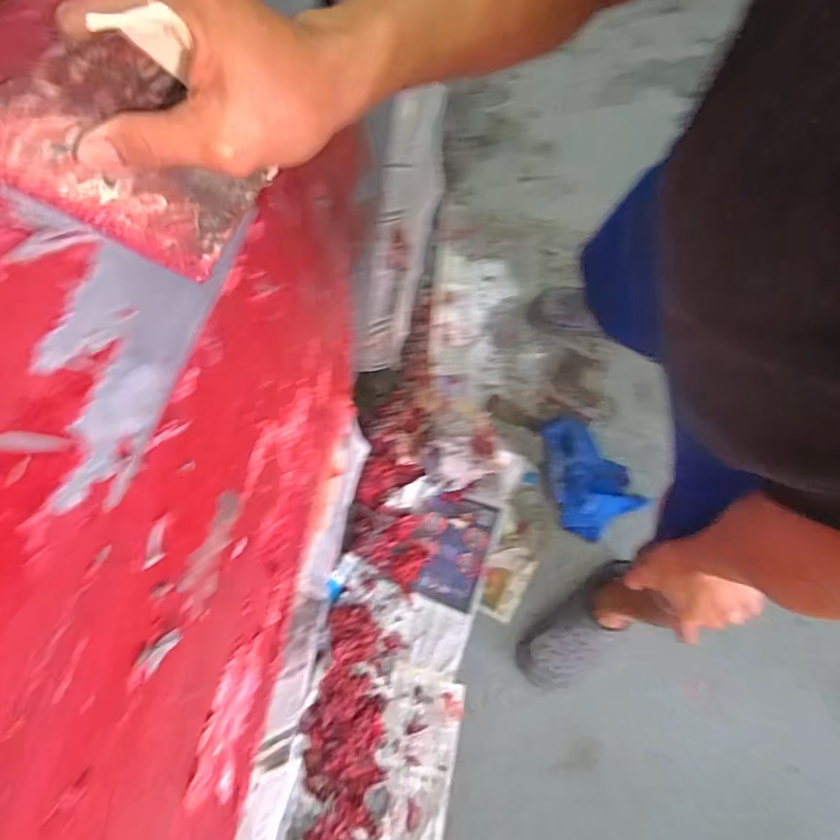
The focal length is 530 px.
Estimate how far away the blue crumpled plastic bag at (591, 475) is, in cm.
107.2
